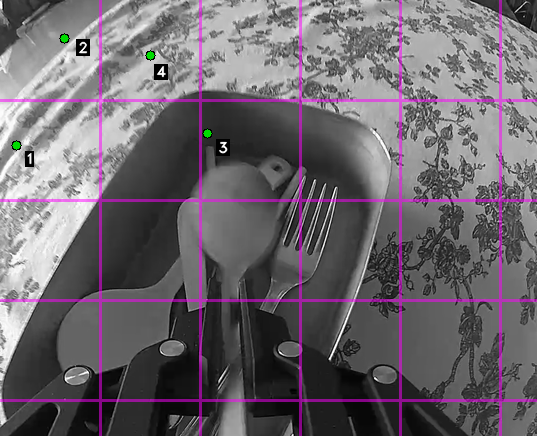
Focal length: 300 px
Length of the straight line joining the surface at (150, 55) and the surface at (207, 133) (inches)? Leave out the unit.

7.5

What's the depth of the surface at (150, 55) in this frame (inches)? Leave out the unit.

11.2

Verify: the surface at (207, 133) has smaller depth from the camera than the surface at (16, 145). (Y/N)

Y.

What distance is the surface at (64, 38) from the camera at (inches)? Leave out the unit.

14.8

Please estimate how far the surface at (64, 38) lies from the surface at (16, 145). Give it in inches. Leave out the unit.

11.1

